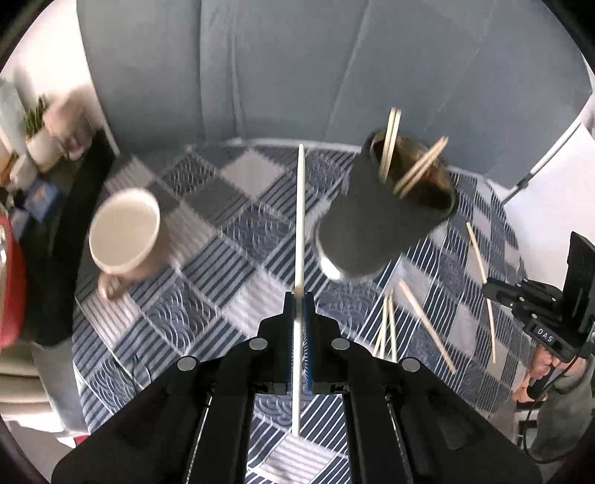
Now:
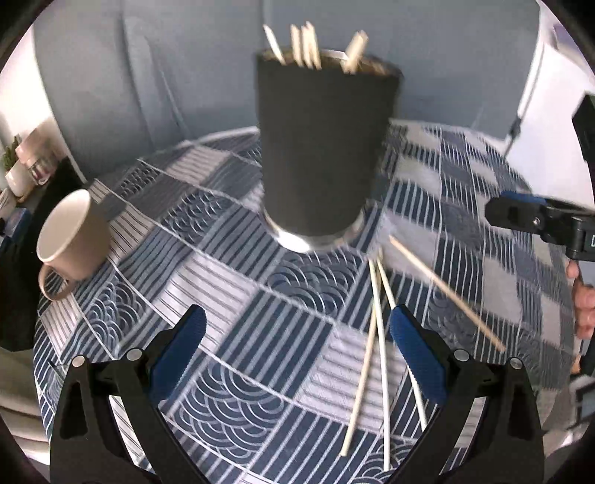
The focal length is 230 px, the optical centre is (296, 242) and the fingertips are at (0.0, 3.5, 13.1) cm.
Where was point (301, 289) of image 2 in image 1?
[338, 311]
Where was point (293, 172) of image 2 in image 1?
[359, 243]
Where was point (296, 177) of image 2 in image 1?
[360, 246]
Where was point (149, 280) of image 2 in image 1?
[217, 288]
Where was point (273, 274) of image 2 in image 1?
[320, 297]
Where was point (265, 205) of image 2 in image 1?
[320, 239]
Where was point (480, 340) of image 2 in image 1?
[440, 362]
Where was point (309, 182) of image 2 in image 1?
[367, 251]
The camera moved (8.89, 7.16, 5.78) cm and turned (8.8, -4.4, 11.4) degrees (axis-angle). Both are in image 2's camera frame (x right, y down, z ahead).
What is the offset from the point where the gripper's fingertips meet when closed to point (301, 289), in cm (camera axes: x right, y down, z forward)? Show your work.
Match in image 1: (338, 311)
Lens distortion: small
Without the rotation = (338, 311) rotated by (-8.8, 4.4, -11.4) degrees = (377, 341)
Disparity in x = 377 - 301 = 76 px
Pixels from centre = 377 - 296 = 81 px
Depth = (focal length * move right - pixels from centre * move ahead) / disparity = (230 * 8.89 - 81 * 5.78) / 76 = (2044.7 - 468.18) / 76 = 1576.52 / 76 = 20.7 cm
Right of the camera = (x - centre x) * depth / focal length = (301 - 296) * 20.7 / 230 = 0.5 cm
Down from the camera = (y - centre y) * depth / focal length = (289 - 242) * 20.7 / 230 = 4.2 cm
Offset = (right, down, depth) - fingertips = (0.5, 4.2, 20.7) - (0.0, 3.5, 13.1) = (0.5, 0.7, 7.6) cm
Would closing now pinch that exact spot? no
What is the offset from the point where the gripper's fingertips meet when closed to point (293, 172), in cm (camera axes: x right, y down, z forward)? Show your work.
Match in image 1: (359, 243)
Lens distortion: small
Without the rotation = (359, 243) rotated by (-8.8, 4.4, -11.4) degrees = (381, 264)
Disparity in y = 264 - 172 = 92 px
Pixels from centre = 264 - 242 = 22 px
Depth = (focal length * move down - pixels from centre * move ahead) / disparity = (230 * 7.16 - 22 * 5.78) / 92 = (1646.8 - 127.16) / 92 = 1519.64 / 92 = 16.5 cm
Right of the camera ~ -0.2 cm
Down from the camera ~ -5.2 cm
Offset = (right, down, depth) - fingertips = (-0.2, -5.2, 16.5) - (0.0, 3.5, 13.1) = (-0.2, -8.7, 3.4) cm
Would closing now pinch that exact spot? no
